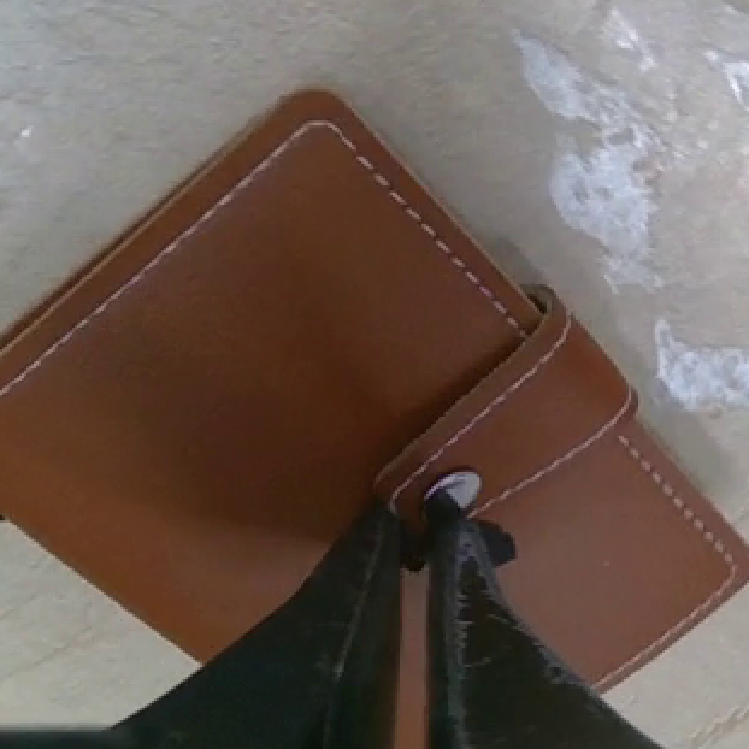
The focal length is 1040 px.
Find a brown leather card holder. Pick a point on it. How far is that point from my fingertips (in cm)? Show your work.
Where the fingertips would meet: pixel (418, 538), depth ≈ 14.8 cm
Brown leather card holder: pixel (290, 357), depth ≈ 13.3 cm
Forward = object depth − fingertip depth = 13.3 − 14.8 = -1.5 cm
Right of the fingertips ≈ -1.6 cm
Down from the fingertips ≈ -2.6 cm
Distance = √(forward² + right² + down²) = √((-1.5)² + (-1.6)² + (-2.6)²) = 3.4 cm
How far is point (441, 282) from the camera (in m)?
0.132
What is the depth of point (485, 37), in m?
0.137
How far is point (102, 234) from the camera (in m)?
0.143
